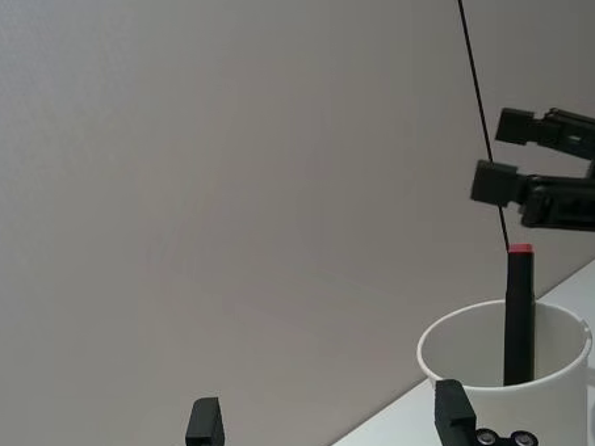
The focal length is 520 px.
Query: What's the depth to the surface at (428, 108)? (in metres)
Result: It's about 0.431 metres away.
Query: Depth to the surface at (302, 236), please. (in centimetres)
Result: Approximately 38.3 centimetres.
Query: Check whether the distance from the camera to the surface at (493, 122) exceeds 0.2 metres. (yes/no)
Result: Yes.
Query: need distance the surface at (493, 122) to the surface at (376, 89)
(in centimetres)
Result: Roughly 13.6 centimetres in a straight line.
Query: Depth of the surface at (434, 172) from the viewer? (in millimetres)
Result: It's 440 millimetres away.
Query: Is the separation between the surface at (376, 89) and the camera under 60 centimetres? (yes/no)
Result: Yes.
